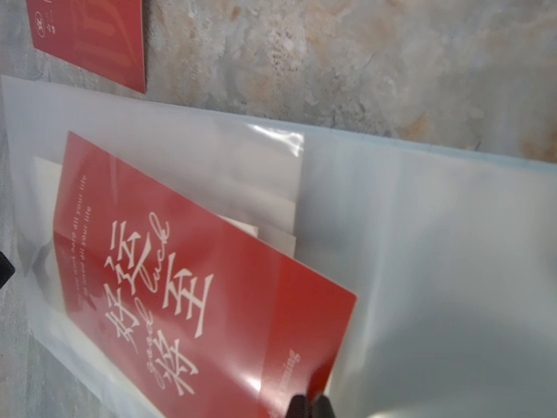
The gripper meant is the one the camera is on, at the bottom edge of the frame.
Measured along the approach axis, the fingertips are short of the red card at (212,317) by 2.9 centimeters.
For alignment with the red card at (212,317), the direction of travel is left.
